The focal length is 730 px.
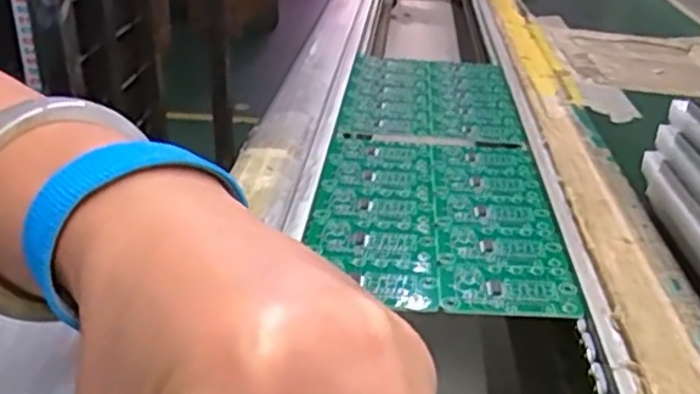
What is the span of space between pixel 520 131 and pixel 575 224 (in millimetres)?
144

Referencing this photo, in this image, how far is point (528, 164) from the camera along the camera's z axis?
436 mm

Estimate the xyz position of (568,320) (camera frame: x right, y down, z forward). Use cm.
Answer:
(9.3, 5.2, 29.9)

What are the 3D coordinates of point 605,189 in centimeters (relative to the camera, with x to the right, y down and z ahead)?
(14.2, -0.4, 38.9)

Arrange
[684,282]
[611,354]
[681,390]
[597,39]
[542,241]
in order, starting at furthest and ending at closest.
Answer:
[597,39] → [542,241] → [684,282] → [611,354] → [681,390]

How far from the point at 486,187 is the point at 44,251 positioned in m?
0.264

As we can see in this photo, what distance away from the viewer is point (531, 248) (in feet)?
1.144

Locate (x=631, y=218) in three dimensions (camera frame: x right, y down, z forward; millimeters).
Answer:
(144, 11, 356)

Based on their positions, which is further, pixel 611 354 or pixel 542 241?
pixel 542 241

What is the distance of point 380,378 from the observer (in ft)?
0.473

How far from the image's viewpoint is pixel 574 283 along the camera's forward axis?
31.7 cm

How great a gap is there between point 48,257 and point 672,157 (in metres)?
0.278

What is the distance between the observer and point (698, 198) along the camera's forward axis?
30.4cm

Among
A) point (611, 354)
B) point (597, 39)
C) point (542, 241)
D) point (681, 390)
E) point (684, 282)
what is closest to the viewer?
point (681, 390)

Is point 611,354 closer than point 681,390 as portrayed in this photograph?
No

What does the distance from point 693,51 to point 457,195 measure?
0.484 metres

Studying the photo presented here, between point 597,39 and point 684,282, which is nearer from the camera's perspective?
point 684,282

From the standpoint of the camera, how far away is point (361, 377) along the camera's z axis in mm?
142

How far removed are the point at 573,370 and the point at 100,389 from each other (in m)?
0.215

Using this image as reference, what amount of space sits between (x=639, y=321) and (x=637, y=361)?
0.92 inches

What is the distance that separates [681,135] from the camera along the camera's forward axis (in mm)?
336

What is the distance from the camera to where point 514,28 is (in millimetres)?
754

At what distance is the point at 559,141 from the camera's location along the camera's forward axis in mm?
453
